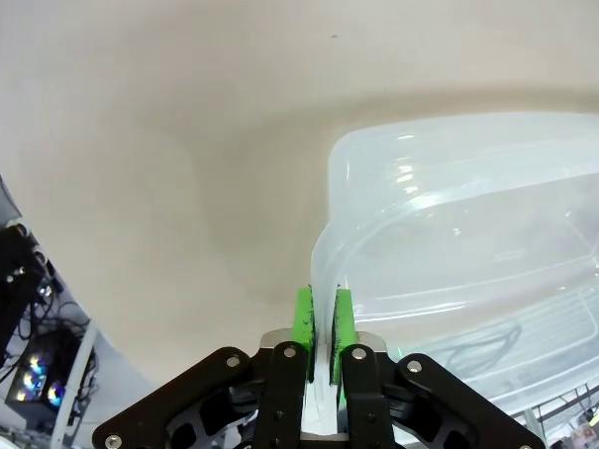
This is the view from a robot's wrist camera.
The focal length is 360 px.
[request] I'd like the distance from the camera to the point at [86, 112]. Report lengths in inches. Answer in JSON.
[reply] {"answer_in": 6.2}
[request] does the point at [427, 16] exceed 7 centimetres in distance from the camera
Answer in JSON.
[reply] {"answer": true}
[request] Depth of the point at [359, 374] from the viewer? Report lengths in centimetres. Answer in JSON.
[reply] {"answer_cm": 9.6}
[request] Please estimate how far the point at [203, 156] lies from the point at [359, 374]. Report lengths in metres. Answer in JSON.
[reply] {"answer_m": 0.133}
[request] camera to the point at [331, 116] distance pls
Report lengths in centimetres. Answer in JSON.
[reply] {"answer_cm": 17.5}
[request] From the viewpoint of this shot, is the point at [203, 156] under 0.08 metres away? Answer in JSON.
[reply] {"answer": false}
